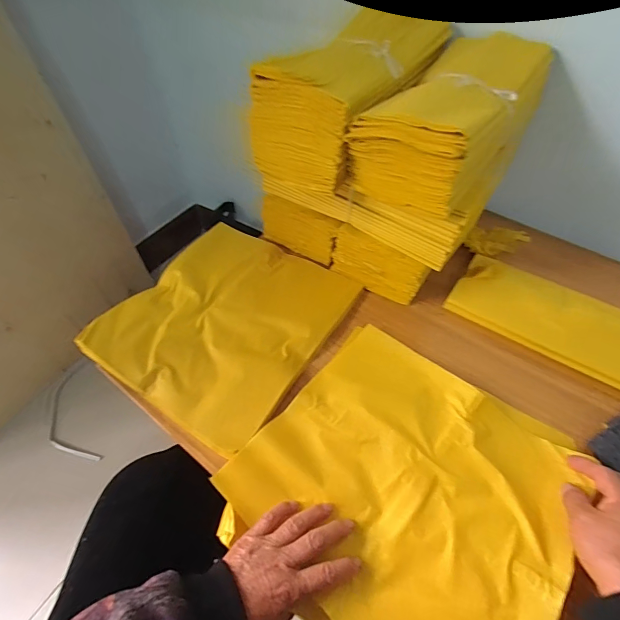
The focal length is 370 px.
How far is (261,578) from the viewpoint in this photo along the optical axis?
0.324m

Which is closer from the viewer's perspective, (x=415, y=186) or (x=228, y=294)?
(x=415, y=186)

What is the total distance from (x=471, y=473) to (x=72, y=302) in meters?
0.974

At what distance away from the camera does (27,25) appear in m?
0.742

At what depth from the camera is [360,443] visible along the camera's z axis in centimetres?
42.4

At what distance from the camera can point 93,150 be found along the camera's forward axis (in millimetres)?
887

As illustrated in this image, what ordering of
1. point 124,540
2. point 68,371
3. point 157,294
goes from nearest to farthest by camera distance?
point 124,540 → point 157,294 → point 68,371

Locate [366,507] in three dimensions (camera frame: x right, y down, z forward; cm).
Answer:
(6.0, 21.0, 38.8)

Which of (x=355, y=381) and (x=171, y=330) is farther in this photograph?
(x=171, y=330)

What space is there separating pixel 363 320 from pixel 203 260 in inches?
11.15

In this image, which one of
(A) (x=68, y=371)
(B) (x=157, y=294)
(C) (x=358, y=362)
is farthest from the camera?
(A) (x=68, y=371)

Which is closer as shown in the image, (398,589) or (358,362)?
(398,589)

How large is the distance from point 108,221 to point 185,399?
0.722m

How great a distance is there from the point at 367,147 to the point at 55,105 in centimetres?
74.4

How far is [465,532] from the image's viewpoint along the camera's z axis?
36.6cm

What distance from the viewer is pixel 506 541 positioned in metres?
0.360

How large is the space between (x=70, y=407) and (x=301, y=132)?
3.019 feet

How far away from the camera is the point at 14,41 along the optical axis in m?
0.694

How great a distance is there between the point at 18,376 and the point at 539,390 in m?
1.080

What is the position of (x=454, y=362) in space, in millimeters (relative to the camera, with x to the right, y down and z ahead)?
(202, 73, 512)

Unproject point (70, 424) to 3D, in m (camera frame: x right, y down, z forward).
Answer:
(-0.620, 0.296, 0.947)

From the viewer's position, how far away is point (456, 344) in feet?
1.724

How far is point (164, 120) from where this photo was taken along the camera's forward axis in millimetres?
1117
